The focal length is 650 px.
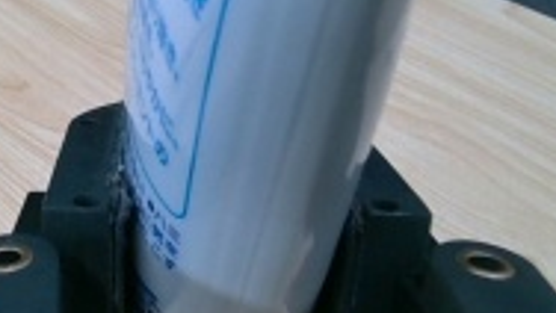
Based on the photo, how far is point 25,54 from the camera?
33.5 cm

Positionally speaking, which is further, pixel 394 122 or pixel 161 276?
pixel 394 122

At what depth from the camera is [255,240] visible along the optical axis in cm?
7.0

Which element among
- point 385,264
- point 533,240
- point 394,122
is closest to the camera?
point 385,264

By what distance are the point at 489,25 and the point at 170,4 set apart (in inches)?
13.79

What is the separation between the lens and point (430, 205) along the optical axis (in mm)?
294

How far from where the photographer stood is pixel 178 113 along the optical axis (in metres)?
0.063

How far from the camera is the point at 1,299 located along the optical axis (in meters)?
0.062

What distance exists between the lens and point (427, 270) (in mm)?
79

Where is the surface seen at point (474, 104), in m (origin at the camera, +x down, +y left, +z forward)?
(-0.026, -0.093, 0.337)

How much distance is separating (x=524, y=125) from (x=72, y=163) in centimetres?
28.6

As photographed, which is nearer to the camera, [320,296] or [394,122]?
[320,296]

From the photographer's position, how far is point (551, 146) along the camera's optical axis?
0.324 meters

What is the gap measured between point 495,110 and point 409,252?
0.271 m

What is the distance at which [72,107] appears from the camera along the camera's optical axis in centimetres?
31.2

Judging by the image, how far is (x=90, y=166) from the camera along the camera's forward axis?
84 mm

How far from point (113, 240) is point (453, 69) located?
303 mm

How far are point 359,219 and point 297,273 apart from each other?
11 millimetres

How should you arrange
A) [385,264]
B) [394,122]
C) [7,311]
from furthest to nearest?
[394,122] → [385,264] → [7,311]

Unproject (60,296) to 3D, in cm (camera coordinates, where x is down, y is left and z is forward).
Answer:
(1.5, 2.3, 6.4)

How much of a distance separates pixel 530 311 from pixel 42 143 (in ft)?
0.865

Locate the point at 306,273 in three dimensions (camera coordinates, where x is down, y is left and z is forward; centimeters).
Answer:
(1.4, -0.3, 7.7)

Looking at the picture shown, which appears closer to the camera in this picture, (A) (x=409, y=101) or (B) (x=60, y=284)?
(B) (x=60, y=284)
